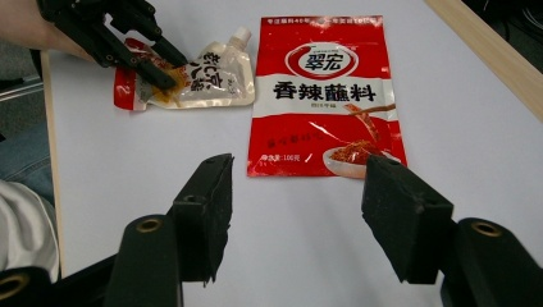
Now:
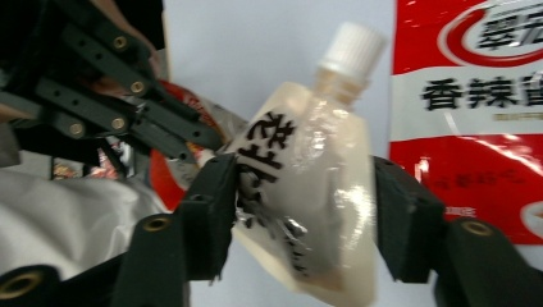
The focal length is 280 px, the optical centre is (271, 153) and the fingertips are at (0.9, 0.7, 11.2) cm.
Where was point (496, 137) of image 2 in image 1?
[311, 115]
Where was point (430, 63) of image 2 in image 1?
[279, 71]
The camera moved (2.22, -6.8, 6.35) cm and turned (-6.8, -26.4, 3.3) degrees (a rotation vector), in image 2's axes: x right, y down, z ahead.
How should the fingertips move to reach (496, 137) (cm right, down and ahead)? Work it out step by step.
Same point in image 1: (311, 115)
Lens distortion: small
With the camera's turn undone = (311, 115) rotated by (6.8, 26.4, -3.3) degrees = (463, 61)
Disparity in y = 61 - 137 = -76 px
Pixels from centre = 61 - 153 = -92 px
Depth = (focal length * move down - pixels from centre * move ahead) / disparity = (280 * (-6.8) - (-92) * 6.35) / (-76) = (-1904 - (-584.2)) / (-76) = -1319.8 / (-76) = 17.4 cm
Right of the camera ≈ 14.2 cm
Down from the camera ≈ -1.0 cm
From the fingertips = (right, down, depth) - fingertips = (14.2, -1.0, 17.4) - (0.9, 0.7, 11.2) = (13.3, -1.7, 6.2) cm
Would closing now pinch that exact spot? no
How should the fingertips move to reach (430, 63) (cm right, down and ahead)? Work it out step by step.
Same point in image 1: (279, 71)
Lens distortion: small
With the camera's turn undone = (279, 71) rotated by (6.8, 26.4, -3.3) degrees = (417, 15)
Disparity in y = 15 - 63 = -48 px
Pixels from centre = 15 - 153 = -138 px
Depth = (focal length * move down - pixels from centre * move ahead) / disparity = (280 * (-6.8) - (-138) * 6.35) / (-48) = (-1904 - (-876.3)) / (-48) = -1027.7 / (-48) = 21.4 cm
Right of the camera ≈ 12.3 cm
Down from the camera ≈ -7.0 cm
From the fingertips = (right, down, depth) - fingertips = (12.3, -7.0, 21.4) - (0.9, 0.7, 11.2) = (11.4, -7.7, 10.2) cm
Would closing now pinch that exact spot? no
